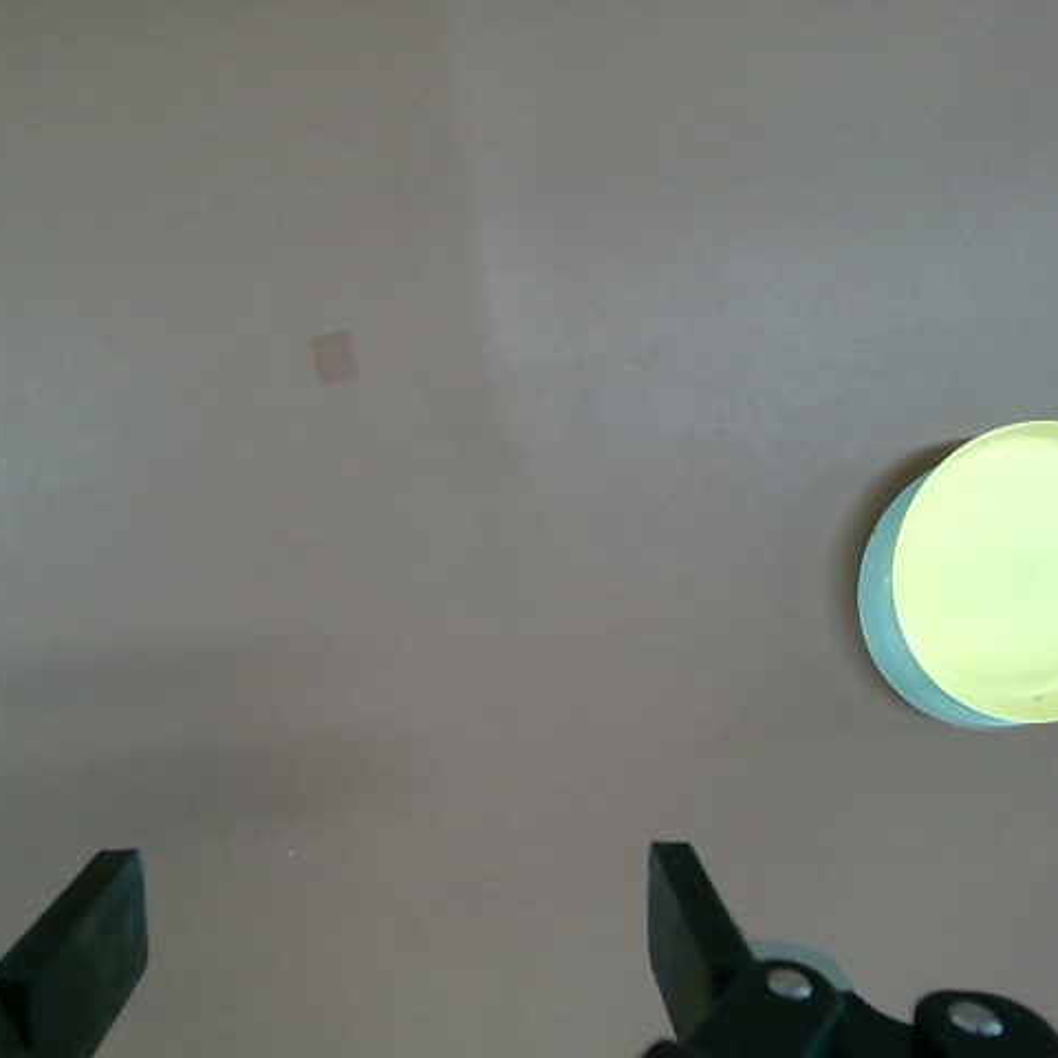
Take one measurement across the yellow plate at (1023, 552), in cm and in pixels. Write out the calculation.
Actual span ≈ 18.2 cm
Edges: (1022, 424), (1022, 721)
Span in the image = 721 − 424 = 297 px
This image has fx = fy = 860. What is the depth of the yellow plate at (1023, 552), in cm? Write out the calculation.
Depth = focal length × actual span ÷ span in the image = 860 × 18.2 ÷ 297 = 52.7 cm
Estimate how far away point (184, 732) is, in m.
0.542
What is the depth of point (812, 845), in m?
0.557
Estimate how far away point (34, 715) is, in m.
0.539
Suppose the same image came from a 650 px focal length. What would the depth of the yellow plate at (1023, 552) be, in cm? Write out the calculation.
Depth = focal length × actual span ÷ span in the image = 650 × 18.2 ÷ 297 = 39.8 cm
